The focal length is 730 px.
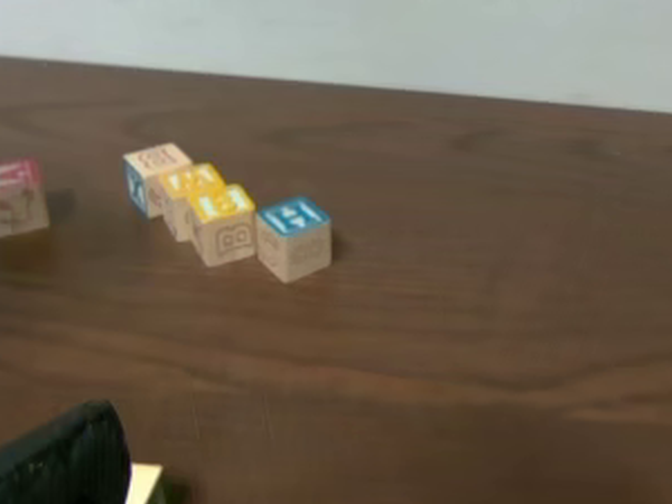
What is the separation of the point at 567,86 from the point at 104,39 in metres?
0.388

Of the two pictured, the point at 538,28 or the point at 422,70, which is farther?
the point at 422,70

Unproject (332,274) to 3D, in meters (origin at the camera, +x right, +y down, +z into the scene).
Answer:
(0.000, 0.012, 0.404)

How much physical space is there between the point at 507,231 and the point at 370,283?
0.319 feet

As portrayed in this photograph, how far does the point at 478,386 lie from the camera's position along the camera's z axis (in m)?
0.333

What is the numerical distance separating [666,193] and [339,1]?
0.295 m

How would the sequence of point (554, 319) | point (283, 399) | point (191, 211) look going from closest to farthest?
point (283, 399)
point (554, 319)
point (191, 211)

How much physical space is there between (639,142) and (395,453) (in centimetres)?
35.0

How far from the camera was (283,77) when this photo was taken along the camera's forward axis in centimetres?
62.3

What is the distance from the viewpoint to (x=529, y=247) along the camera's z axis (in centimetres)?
42.1

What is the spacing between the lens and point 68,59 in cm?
64.9

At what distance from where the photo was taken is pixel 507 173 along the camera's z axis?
1.613ft

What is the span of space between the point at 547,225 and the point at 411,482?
0.686ft

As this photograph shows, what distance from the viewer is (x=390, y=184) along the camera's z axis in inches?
18.91

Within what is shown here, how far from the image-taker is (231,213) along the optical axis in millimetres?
400

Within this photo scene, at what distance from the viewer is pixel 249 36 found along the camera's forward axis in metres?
0.607

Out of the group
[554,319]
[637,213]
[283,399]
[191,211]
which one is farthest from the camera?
[637,213]

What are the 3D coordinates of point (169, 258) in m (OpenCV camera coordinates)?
(-0.088, 0.003, 0.419)

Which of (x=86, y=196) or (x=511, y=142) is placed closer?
(x=86, y=196)

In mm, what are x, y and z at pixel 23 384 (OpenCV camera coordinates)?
(-130, 55, 345)

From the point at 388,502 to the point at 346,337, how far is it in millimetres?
96

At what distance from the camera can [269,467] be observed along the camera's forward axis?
303 mm

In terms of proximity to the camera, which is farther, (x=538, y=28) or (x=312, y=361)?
(x=538, y=28)
